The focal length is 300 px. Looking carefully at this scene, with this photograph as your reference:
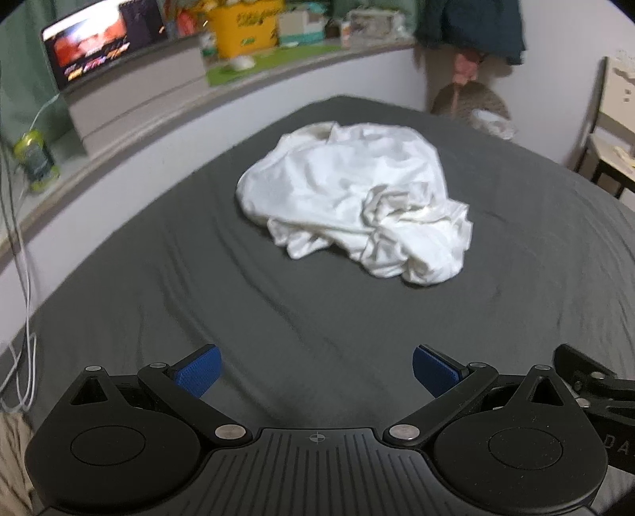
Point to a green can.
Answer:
(35, 158)

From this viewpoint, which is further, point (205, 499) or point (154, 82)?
point (154, 82)

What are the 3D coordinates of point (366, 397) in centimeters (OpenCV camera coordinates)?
(4.9, 11.8, 27.4)

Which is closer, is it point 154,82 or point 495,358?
point 495,358

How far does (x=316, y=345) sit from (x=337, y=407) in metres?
0.072

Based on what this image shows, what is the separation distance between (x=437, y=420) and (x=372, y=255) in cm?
30.9

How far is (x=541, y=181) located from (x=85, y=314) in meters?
0.919

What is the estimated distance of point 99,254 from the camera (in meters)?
0.430

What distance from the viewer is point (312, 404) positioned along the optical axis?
27.2 centimetres

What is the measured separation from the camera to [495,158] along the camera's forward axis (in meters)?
0.567

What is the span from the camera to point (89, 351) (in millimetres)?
311

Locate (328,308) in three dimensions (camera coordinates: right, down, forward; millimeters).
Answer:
(13, 36, 341)

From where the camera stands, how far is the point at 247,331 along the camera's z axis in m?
0.326

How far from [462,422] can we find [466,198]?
19.46 inches

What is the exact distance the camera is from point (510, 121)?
1325 millimetres

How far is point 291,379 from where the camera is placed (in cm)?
29.0

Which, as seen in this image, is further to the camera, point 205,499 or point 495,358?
point 495,358

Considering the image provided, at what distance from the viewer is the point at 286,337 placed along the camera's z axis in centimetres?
32.0
